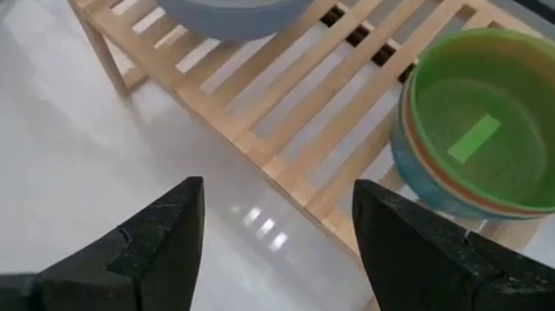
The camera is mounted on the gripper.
Q: Quick one: is the cyan bowl located at (439, 189) leftward of the tool tip?
a. Yes
b. No
A: b.
Q: Forward gap along the gripper's axis between gripper tips and the cyan bowl located at (439, 189)?
a. 0.213 metres
b. 0.118 metres
A: b.
